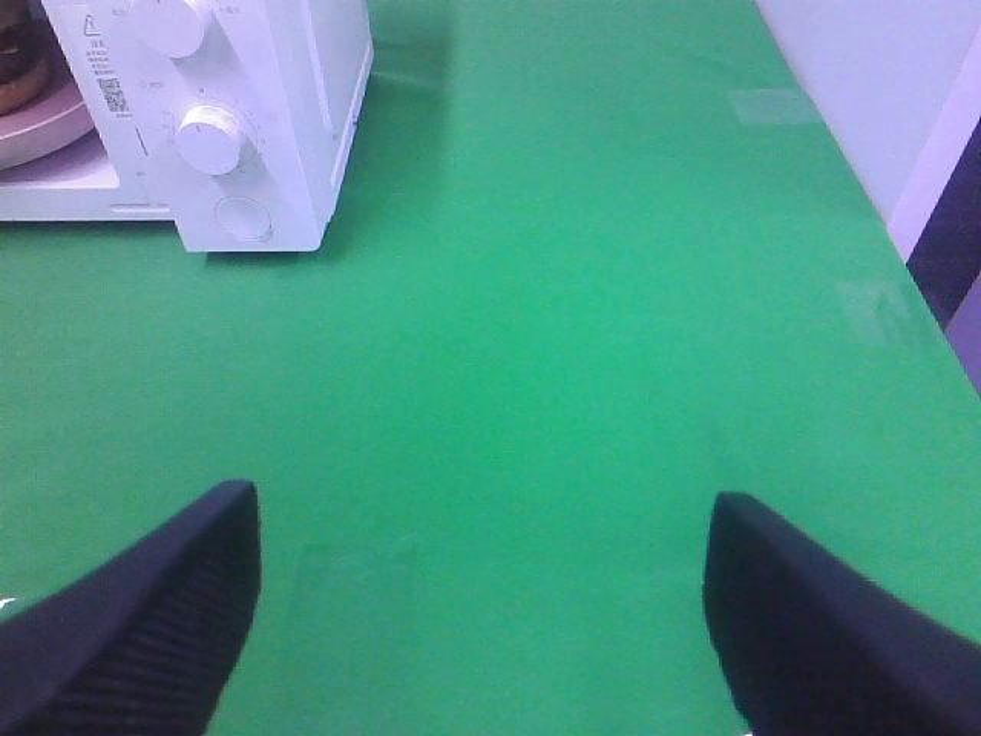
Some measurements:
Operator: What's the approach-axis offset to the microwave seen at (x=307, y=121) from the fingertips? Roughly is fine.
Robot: 40 centimetres forward.
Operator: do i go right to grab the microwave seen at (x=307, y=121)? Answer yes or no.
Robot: no
